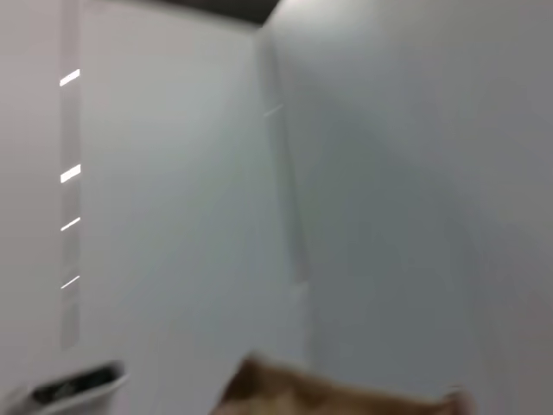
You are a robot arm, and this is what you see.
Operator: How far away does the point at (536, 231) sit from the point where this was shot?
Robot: 45.5 centimetres or so.
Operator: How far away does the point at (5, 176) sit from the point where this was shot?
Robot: 63.8 centimetres or so.
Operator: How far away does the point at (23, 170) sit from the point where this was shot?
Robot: 65.0 centimetres or so.
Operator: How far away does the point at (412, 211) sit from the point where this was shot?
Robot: 57.8 centimetres or so.
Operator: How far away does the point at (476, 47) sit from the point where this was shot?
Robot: 51.9 centimetres or so.
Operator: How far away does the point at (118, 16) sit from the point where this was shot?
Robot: 76.9 centimetres or so.
